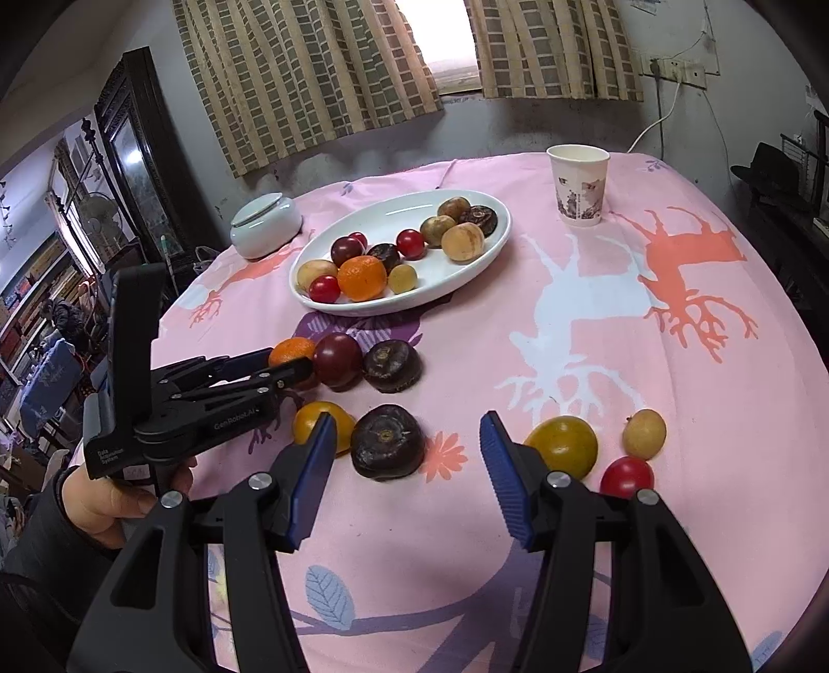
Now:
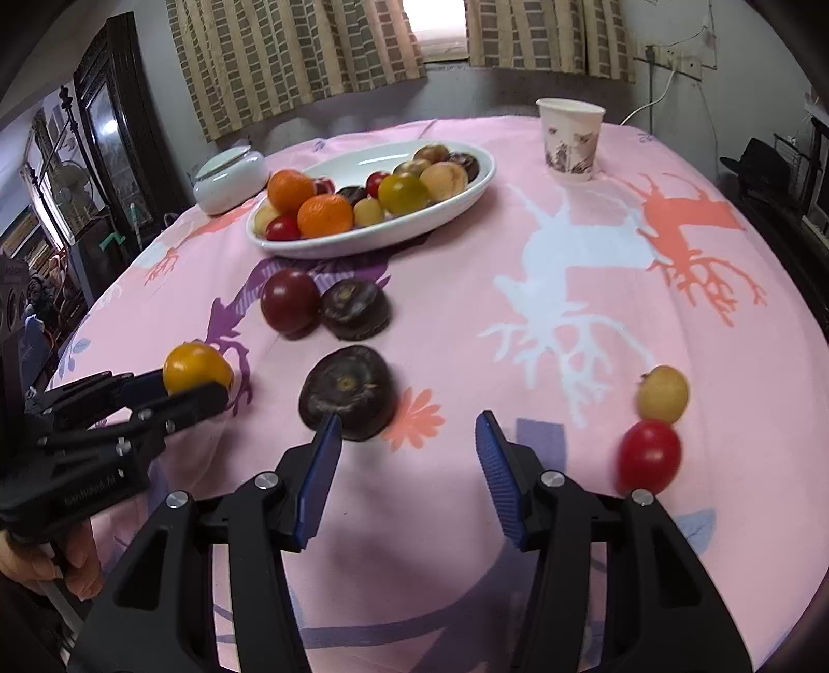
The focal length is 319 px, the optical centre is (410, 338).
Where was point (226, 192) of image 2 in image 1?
[262, 238]
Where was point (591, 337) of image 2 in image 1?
[588, 385]
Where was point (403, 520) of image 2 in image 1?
[435, 534]
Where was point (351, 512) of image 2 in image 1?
[395, 529]
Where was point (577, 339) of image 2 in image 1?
[577, 388]
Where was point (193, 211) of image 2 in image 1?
[230, 253]
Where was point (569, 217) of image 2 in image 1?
[577, 268]
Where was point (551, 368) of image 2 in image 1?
[553, 414]
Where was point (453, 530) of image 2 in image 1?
[472, 541]
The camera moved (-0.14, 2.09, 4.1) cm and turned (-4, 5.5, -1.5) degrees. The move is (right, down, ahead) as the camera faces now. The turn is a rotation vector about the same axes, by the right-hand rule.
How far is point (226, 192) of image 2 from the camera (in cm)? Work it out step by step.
In image 1: (262, 238)
Lens distortion: too large to triangulate
Estimated depth ~ 40.1 cm
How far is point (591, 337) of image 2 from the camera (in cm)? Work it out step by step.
In image 1: (588, 385)
Lens distortion: too large to triangulate
Estimated depth ~ 15.2 cm
